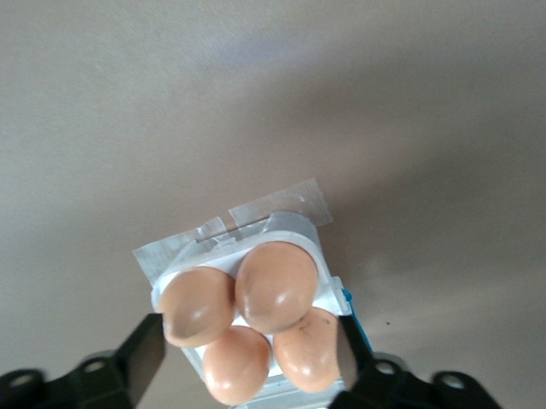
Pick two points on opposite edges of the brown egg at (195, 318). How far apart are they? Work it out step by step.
True size ≈ 4.1 cm
Edges: (195, 267), (195, 347)
Size in pixels = 347 - 267 = 80 px
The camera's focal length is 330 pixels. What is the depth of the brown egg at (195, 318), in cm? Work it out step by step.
Distance = focal length * true size / size in pixels = 330 * 4.1 / 80 = 16.9 cm
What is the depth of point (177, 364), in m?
0.258
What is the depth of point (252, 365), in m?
0.175
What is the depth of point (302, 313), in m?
0.164
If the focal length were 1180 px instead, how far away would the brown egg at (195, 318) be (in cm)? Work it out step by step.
Distance = focal length * true size / size in pixels = 1180 * 4.1 / 80 = 60.5 cm
